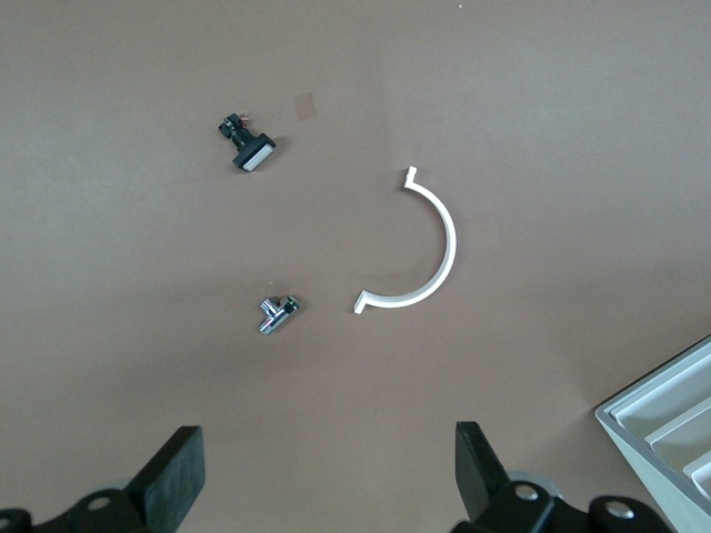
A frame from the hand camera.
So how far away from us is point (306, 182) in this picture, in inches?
~21.3 inches

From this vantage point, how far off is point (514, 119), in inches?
~20.6 inches

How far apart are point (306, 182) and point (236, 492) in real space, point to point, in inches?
~17.9 inches

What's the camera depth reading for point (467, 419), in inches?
~23.6 inches

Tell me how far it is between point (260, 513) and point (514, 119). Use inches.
~25.4 inches

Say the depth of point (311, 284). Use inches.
~22.2 inches

